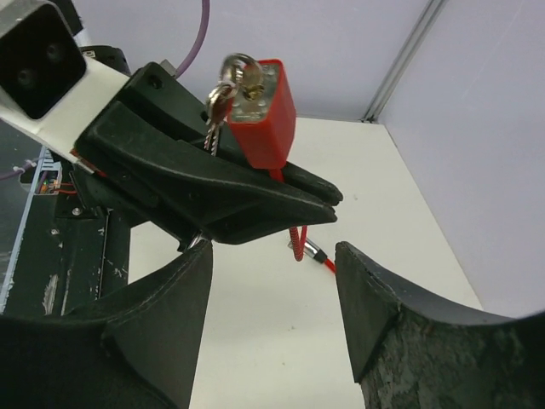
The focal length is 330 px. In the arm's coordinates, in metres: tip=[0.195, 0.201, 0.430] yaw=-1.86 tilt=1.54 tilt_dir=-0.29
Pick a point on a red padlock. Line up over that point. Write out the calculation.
Red padlock: pixel (261, 121)
Where the gripper would land: (204, 399)
Offset right in the picture ~ -0.017 m (measured parallel to the ground, though from here the point appears right of the landing spot)
Offset up in the picture ~ 0.020 m
Picture right, in the arm's axes = (cos(yaw), sin(yaw)) = (cos(-1.86), sin(-1.86)) = (-0.285, -0.958)
Picture up, in the arm's axes = (-sin(yaw), cos(yaw)) = (0.958, -0.285)
Move = offset right * picture right + offset up * picture up = -0.017 * (-0.285, -0.958) + 0.020 * (0.958, -0.285) = (0.024, 0.011) m
Goal = tip + move = (0.195, 0.201) + (0.024, 0.011) = (0.219, 0.212) m
Length of the move = sqrt(0.024**2 + 0.011**2) = 0.026 m
Lined up already (within 0.02 m)? 0.026 >= 0.02, so no
